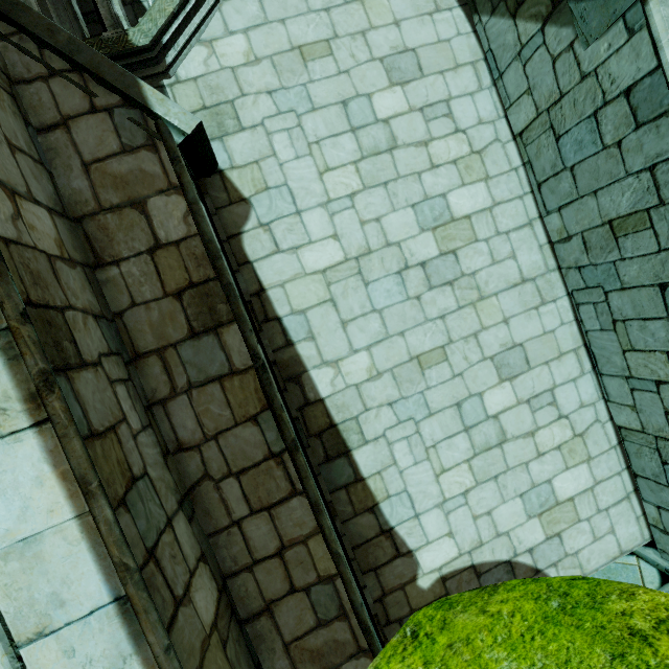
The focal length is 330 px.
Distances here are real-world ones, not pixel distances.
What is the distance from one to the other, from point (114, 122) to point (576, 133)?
165 inches

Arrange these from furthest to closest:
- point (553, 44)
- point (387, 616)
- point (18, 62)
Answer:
point (387, 616)
point (553, 44)
point (18, 62)

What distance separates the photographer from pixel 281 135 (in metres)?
3.62

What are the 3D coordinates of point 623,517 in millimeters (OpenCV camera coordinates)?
(3639, 2309, 4211)

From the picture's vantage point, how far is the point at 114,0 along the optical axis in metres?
3.32

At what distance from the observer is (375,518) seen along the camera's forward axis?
3740mm

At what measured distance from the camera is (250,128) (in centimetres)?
358

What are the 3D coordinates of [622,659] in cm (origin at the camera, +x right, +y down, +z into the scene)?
(94, 106, 109)

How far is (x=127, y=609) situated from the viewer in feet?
5.85

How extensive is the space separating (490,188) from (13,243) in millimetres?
4394

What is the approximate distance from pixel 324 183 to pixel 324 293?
3.97 feet

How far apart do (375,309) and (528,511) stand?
305cm

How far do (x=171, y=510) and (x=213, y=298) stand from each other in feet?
5.40

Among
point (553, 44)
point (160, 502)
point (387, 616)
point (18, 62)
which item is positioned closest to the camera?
point (160, 502)

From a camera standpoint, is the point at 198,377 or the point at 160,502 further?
the point at 198,377

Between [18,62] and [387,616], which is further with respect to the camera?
[387,616]

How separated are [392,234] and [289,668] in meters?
4.26

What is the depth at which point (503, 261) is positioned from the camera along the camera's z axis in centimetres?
399

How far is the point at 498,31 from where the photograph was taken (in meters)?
3.62

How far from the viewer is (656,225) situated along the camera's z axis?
2898 mm

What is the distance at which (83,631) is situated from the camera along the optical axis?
1752 millimetres

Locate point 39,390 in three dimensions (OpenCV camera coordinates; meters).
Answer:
(-1.50, 0.28, 1.70)

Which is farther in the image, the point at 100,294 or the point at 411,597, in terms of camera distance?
the point at 411,597
